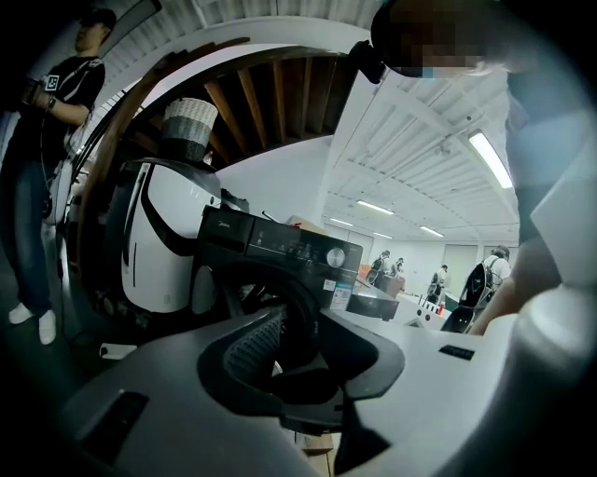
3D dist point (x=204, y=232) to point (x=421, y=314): 2.97 metres
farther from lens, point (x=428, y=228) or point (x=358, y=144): point (x=428, y=228)
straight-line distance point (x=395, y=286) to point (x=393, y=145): 3.68 metres
